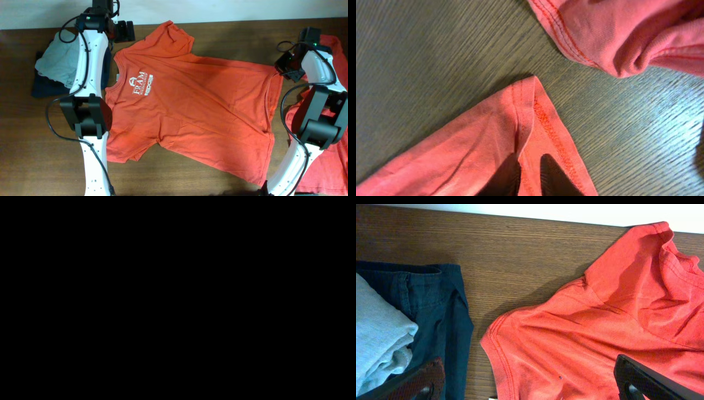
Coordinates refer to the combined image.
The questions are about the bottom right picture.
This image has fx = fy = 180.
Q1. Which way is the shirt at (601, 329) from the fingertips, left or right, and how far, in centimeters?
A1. Right: 9.7 cm.

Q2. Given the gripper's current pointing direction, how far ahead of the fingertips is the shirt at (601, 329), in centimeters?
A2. 12.8 cm.

